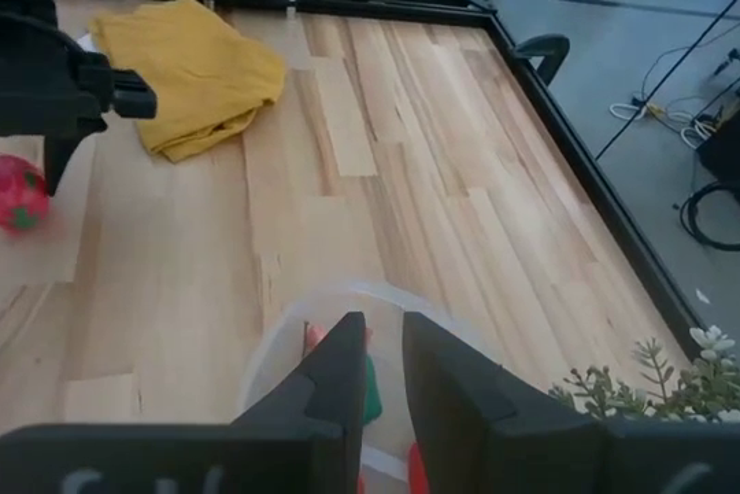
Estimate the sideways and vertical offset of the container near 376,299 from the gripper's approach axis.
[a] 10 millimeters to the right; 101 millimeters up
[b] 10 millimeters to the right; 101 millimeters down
b
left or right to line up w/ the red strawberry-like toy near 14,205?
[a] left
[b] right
a
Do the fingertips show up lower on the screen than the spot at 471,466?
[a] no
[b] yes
a
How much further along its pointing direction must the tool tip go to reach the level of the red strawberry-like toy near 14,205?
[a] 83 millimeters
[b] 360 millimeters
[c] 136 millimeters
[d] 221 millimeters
d
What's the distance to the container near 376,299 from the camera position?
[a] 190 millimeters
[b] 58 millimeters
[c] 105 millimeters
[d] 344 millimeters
d
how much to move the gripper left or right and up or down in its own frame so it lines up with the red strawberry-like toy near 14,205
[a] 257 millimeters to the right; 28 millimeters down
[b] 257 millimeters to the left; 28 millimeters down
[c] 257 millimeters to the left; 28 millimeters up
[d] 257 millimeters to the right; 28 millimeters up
b
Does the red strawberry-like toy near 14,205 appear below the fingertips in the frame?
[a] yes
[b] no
b
